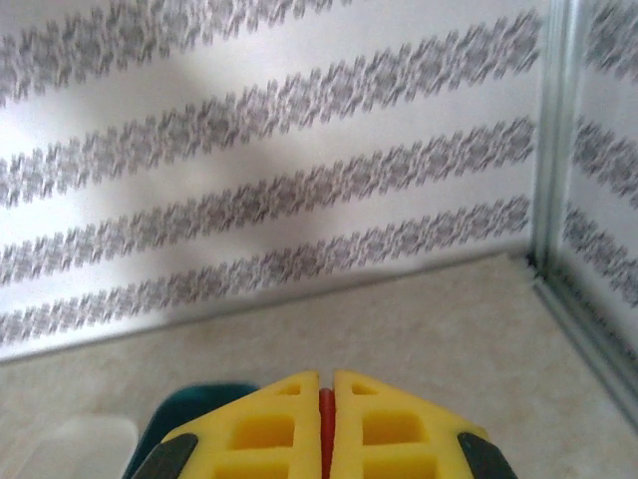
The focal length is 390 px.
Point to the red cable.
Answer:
[325,429]

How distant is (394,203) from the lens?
2.071ft

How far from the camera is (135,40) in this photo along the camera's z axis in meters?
0.487

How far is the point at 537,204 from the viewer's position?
62.8cm

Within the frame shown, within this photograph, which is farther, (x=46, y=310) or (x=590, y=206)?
(x=46, y=310)

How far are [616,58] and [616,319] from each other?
334 millimetres

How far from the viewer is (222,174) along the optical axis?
23.39 inches

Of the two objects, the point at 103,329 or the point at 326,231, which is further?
the point at 103,329

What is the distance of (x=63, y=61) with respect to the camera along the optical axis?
1.630 ft

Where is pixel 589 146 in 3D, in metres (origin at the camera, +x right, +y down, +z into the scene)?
(0.353, -0.127, 0.506)

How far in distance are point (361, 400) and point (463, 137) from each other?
22.35 inches

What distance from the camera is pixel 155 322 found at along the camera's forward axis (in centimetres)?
75.9

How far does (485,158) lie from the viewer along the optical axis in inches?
23.27

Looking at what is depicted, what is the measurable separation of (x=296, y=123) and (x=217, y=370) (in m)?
0.408

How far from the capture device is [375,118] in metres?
0.553

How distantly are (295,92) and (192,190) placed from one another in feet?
0.716

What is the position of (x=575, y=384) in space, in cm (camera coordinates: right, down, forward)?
(31.4, 17.2, 47.5)

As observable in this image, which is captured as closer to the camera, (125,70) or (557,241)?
(125,70)
